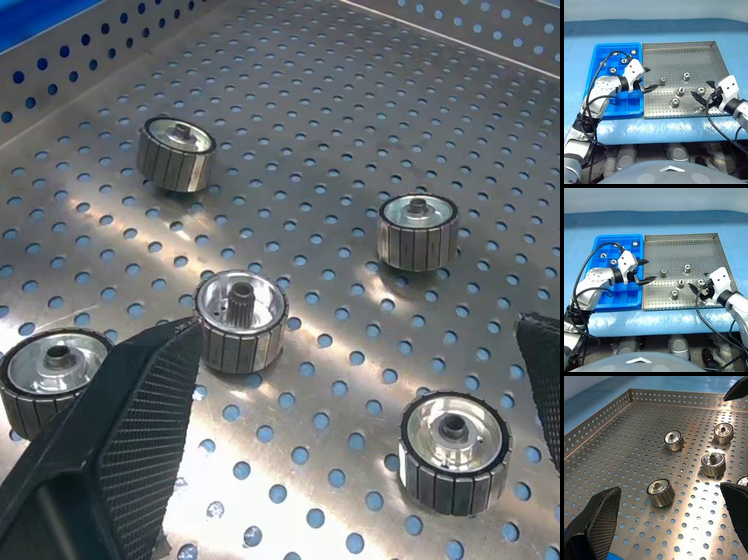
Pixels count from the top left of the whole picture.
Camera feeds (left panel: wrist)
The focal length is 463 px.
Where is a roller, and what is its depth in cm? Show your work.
Location: (452, 448)
Endpoints: (447, 514), (459, 393)
Apparent size = sqrt((459 - 447)^2 + (514 - 393)^2) = 122 px
Actual size: about 4.3 cm
Depth = focal length * actual size / apparent size = 463 * 4.3 / 122 = 16.3 cm
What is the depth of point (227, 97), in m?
0.309
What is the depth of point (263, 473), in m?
0.175
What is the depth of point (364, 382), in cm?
20.0
